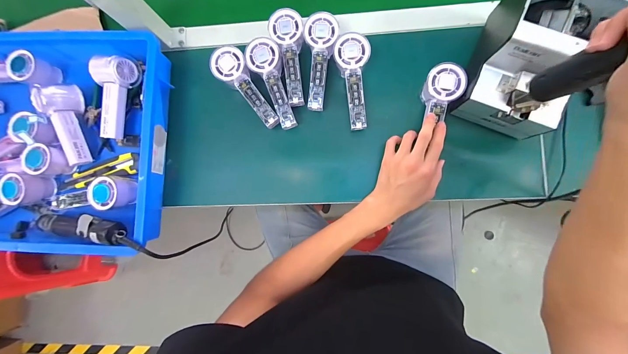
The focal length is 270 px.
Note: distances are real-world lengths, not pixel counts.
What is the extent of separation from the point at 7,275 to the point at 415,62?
1.513m

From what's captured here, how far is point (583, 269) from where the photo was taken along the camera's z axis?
0.947 ft

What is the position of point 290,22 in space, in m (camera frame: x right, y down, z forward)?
(-0.038, -0.254, 0.449)

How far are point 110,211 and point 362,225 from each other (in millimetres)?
428

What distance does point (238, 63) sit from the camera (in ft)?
1.499

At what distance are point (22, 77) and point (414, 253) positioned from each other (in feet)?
2.782

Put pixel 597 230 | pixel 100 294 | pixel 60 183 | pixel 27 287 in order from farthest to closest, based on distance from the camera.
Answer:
pixel 100 294 > pixel 27 287 > pixel 60 183 > pixel 597 230

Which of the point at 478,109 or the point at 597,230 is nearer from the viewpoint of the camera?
the point at 597,230

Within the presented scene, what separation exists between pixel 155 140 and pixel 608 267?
2.025 feet

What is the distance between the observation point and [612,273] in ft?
0.863

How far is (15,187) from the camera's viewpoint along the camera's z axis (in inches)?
18.84

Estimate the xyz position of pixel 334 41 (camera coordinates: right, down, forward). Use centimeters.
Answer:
(3.4, -21.9, 44.2)

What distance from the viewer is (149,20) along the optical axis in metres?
0.477

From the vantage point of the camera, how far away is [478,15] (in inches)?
18.95

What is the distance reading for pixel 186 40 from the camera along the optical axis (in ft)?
1.755

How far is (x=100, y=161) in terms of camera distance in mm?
531

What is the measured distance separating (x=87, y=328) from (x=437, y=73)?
208.0 cm

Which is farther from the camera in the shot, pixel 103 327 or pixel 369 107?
pixel 103 327

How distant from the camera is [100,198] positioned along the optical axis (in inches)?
18.22

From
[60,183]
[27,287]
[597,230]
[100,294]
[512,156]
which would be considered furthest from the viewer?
[100,294]

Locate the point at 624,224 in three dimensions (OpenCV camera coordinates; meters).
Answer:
(0.282, 0.043, 0.248)

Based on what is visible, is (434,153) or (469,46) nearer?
(434,153)

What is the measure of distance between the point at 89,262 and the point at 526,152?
1.658 metres
